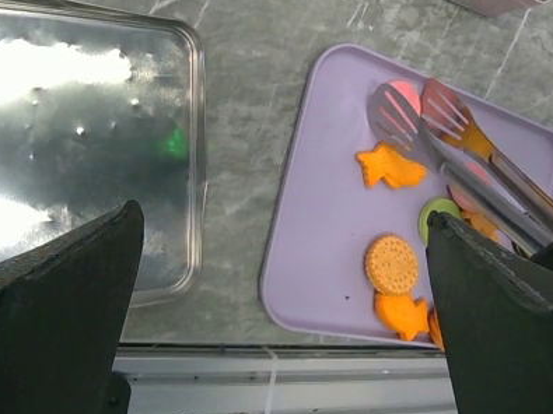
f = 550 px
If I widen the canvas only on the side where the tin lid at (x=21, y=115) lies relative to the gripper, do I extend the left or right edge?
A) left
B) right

A

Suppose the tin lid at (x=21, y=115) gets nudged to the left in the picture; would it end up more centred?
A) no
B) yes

A

